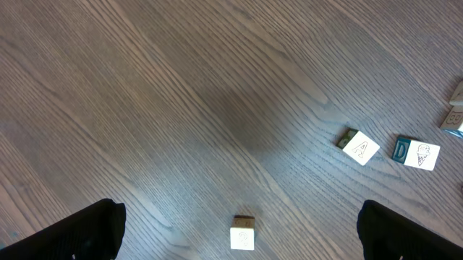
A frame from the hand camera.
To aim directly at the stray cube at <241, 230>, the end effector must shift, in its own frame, down.
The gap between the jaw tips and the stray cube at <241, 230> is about 9 inches.
